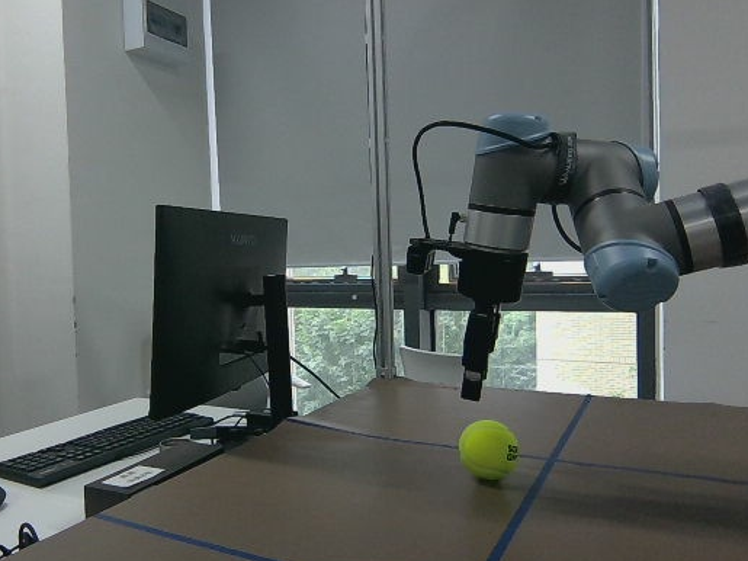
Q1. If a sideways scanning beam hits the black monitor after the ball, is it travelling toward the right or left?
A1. left

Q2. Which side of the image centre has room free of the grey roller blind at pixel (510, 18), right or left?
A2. left

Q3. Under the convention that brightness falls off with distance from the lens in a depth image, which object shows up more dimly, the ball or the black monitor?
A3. the black monitor

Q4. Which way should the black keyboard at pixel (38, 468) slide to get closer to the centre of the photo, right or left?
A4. right

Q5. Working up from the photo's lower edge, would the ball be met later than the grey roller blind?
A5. no

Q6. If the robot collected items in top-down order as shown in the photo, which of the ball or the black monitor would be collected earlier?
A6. the black monitor

